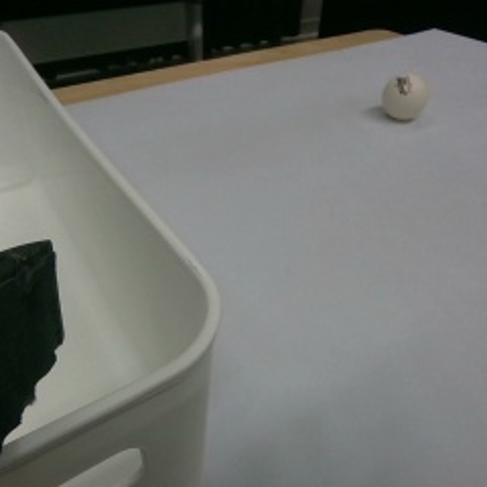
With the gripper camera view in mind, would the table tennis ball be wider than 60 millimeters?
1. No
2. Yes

1. No

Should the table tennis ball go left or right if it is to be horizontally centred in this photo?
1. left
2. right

1. left

